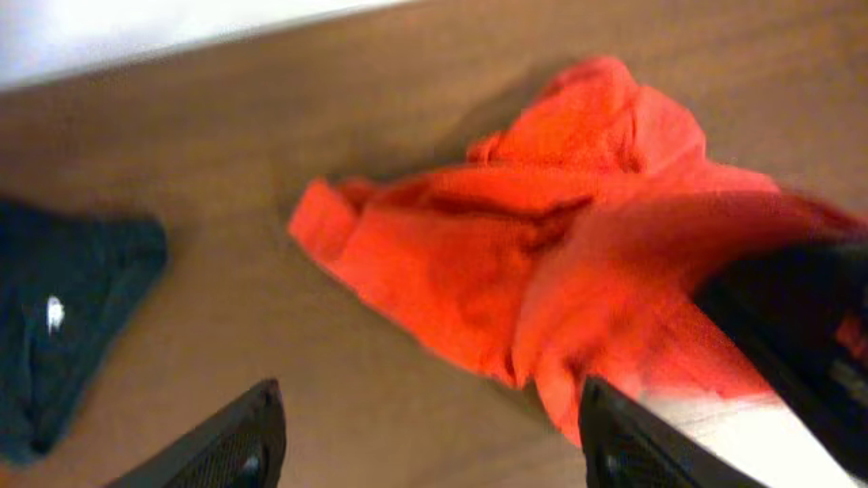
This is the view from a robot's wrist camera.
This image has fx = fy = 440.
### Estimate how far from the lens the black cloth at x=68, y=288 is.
30.2 centimetres or so.

